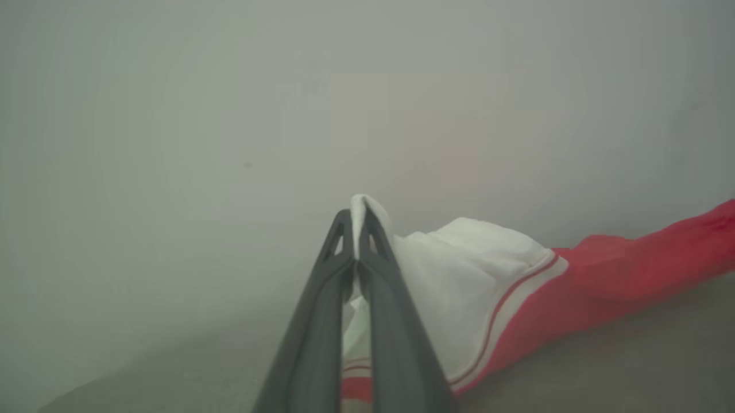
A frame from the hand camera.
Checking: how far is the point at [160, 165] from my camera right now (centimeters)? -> Estimated at 40.6 cm.
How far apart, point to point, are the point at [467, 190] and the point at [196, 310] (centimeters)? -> They're about 52.5 cm apart.
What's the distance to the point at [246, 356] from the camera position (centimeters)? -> Approximately 29.5 cm.
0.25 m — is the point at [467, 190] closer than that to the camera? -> No.
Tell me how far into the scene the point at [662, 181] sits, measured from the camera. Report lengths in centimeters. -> Somewhere near 54.1 cm.
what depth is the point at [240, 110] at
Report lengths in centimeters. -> 39.7 cm, roughly.
